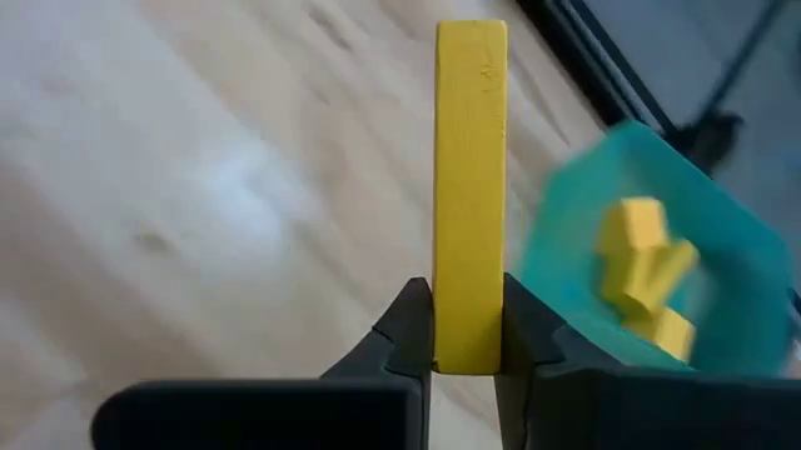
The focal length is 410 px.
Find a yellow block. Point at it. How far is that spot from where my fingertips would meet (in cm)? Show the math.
Where the fingertips would meet: pixel (444, 296), depth ≈ 10.9 cm
Yellow block: pixel (471, 39), depth ≈ 8.6 cm
Ahead = object depth − fingertip depth = 8.6 − 10.9 = -2.3 cm
Right of the fingertips ≈ 0.4 cm
Down from the fingertips ≈ -5.9 cm
Total distance = √(ahead² + right² + down²) = √((-2.3)² + 0.4² + (-5.9)²) = 6.3 cm
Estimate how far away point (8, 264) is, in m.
0.172
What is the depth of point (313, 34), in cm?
24.5
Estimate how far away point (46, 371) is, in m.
0.172
